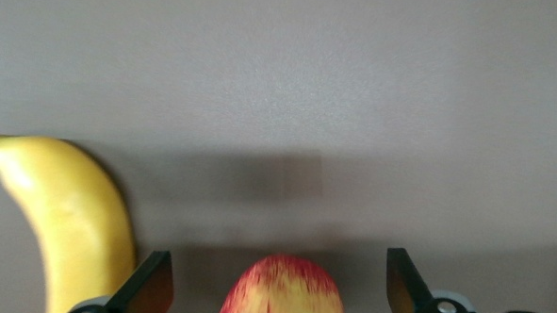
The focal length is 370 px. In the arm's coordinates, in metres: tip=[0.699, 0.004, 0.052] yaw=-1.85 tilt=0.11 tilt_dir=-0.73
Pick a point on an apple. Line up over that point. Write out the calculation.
Apple: at (280, 308)
Going straight down, the gripper lands at: (283, 223)
Gap right in the image ≈ -0.001 m
Gap up in the image ≈ -0.028 m
Image right, in the arm's axes = (cos(yaw), sin(yaw)) = (cos(-1.85), sin(-1.85)) = (-0.276, -0.961)
Image up, in the arm's axes = (-sin(yaw), cos(yaw)) = (0.961, -0.276)
Move = gap right × image right + gap up × image up = -0.001 × (-0.276, -0.961) + (-0.028) × (0.961, -0.276) = (-0.027, 0.009) m
Goal = tip + move = (0.699, 0.004) + (-0.027, 0.009) = (0.672, 0.013) m
Distance to move = √((-0.027)² + 0.009²) = 0.028 m
Already lined up (within 0.02 m)? 0.028 ≥ 0.02, so no
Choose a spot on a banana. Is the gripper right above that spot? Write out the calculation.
Banana: at (72, 220)
Going straight down, the gripper lands at: (283, 223)
Gap right in the image ≈ -0.110 m
Gap up in the image ≈ 0.011 m
Image right, in the arm's axes = (cos(yaw), sin(yaw)) = (cos(-1.85), sin(-1.85)) = (-0.276, -0.961)
Image up, in the arm's axes = (-sin(yaw), cos(yaw)) = (0.961, -0.276)
Move = gap right × image right + gap up × image up = -0.110 × (-0.276, -0.961) + 0.011 × (0.961, -0.276) = (0.041, 0.103) m
Goal = tip + move = (0.699, 0.004) + (0.041, 0.103) = (0.740, 0.107) m
Distance to move = √(0.041² + 0.103²) = 0.111 m
Lined up (within 0.02 m)? 0.111 ≥ 0.02, so no
